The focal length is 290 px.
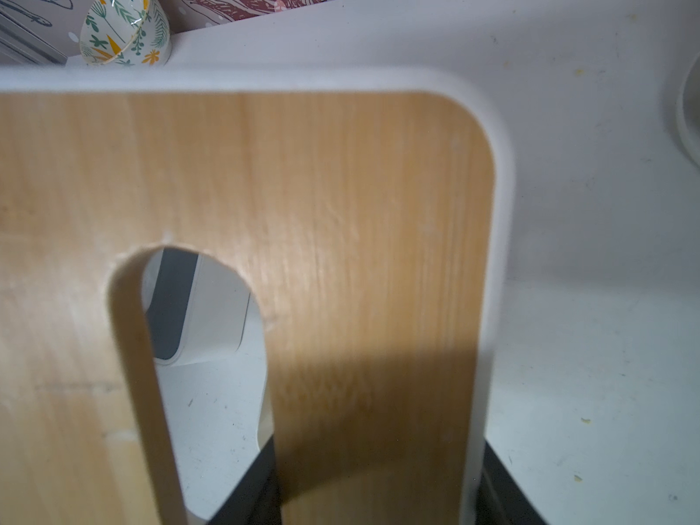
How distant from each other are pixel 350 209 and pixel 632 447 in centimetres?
23.7

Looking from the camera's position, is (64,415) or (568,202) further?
(568,202)

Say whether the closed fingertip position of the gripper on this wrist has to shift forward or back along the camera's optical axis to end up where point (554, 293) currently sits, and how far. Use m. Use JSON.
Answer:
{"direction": "forward", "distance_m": 0.101}

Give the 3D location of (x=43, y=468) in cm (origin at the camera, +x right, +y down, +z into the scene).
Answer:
(-7.2, 4.6, 7.7)

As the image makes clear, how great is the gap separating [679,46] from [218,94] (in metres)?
0.320

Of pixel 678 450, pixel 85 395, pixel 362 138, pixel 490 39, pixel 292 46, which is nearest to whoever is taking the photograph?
pixel 362 138

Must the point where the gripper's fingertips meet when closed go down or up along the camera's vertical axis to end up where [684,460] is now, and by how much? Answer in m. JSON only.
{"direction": "down", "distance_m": 0.058}

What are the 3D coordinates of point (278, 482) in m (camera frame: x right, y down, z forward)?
(-0.014, 0.042, 0.062)

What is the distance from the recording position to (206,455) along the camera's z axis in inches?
11.05

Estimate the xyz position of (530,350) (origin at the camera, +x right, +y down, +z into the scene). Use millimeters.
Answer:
(127, 57, 196)

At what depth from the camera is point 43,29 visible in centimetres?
50.9

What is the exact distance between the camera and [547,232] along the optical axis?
0.205m

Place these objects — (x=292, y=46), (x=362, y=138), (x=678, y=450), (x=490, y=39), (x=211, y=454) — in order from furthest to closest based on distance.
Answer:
1. (x=292, y=46)
2. (x=211, y=454)
3. (x=490, y=39)
4. (x=678, y=450)
5. (x=362, y=138)

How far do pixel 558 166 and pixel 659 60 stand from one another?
0.099 m

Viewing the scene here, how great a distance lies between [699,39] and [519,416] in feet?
0.920

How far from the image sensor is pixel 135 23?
427 millimetres

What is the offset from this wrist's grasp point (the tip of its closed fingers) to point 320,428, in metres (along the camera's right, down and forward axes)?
(-0.015, -0.019, -0.035)

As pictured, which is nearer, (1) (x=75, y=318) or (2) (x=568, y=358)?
(1) (x=75, y=318)

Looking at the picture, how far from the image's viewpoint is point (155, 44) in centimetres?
39.4

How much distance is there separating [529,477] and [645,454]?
0.225 feet

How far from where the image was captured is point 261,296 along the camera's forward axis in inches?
2.32

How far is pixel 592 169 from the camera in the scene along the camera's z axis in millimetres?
201

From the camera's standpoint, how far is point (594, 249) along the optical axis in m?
0.192

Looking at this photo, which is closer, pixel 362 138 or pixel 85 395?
pixel 362 138

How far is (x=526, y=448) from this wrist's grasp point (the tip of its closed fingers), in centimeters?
15.7

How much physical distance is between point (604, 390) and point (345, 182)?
0.740 ft

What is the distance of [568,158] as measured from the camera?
0.208 meters
